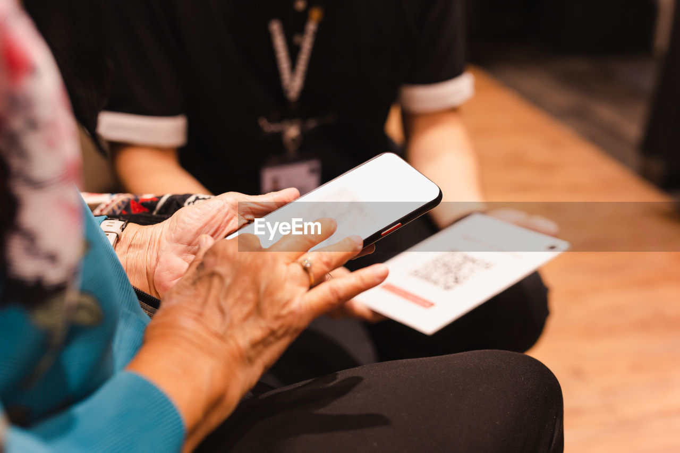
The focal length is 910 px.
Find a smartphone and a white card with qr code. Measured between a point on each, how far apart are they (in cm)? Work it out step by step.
Smartphone: at (356, 203), depth ≈ 63.3 cm
White card with qr code: at (458, 271), depth ≈ 77.1 cm
Offset across the image ≈ 10.4 cm
Depth offset = 77.1 - 63.3 = 13.8 cm
Straight-line distance = √(offset across the image² + depth offset²) = √(10.4² + 13.8²) = 17.3 cm
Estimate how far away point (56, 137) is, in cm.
47.2
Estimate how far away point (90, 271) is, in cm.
50.9
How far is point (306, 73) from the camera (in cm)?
89.5
